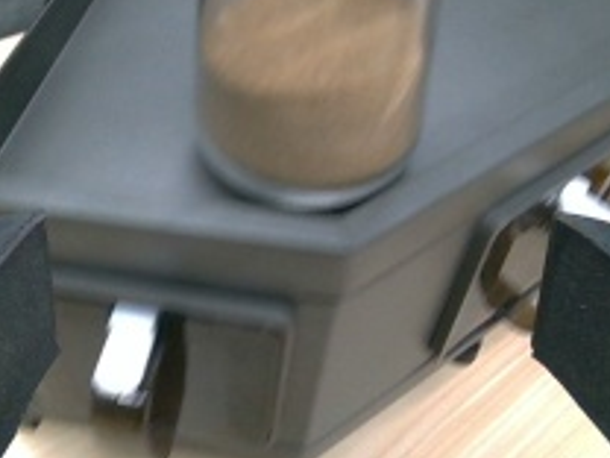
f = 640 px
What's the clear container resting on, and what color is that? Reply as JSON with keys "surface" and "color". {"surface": "flat top of a box-like unit", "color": "dark grey"}
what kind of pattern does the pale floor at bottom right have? light wood grain
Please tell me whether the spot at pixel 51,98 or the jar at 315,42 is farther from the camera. The spot at pixel 51,98
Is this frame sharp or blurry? blurry
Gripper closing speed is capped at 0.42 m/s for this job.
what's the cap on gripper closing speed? 0.42 m/s
